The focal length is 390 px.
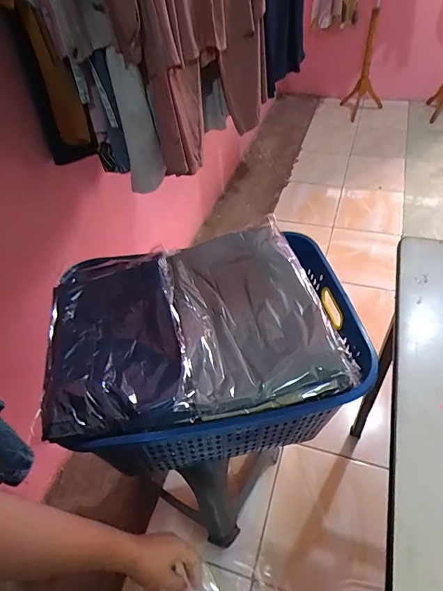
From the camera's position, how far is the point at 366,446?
124.3 centimetres

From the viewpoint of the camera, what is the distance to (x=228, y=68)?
943 millimetres

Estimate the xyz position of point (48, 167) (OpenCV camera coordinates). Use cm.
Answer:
(-42.5, -31.4, 95.0)

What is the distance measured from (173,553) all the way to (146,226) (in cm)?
94.8

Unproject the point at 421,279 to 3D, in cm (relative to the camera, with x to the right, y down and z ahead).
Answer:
(38.6, -3.0, 74.6)

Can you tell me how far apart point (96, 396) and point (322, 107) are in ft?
8.144

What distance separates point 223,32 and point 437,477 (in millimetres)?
946

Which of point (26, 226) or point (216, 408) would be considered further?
point (26, 226)

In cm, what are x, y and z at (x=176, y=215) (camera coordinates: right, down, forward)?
(-14.6, -26.0, 126.1)

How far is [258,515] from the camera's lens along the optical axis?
4.033 ft

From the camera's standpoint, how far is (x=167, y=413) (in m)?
0.589

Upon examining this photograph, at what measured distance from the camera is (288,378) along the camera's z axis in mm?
586

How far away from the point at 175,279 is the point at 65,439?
1.054ft

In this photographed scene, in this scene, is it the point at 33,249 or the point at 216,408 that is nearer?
the point at 216,408

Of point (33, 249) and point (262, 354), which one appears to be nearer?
point (262, 354)

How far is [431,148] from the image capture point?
2.216m

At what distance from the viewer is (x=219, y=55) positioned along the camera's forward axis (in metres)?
0.893

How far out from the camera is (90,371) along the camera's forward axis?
611 millimetres

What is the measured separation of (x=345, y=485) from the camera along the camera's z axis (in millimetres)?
1225

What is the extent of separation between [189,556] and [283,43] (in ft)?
5.592

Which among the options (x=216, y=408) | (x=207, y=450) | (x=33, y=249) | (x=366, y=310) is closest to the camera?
(x=216, y=408)

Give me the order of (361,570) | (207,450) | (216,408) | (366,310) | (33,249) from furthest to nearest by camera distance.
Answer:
1. (366,310)
2. (33,249)
3. (361,570)
4. (207,450)
5. (216,408)

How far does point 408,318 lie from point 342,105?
2.270 metres
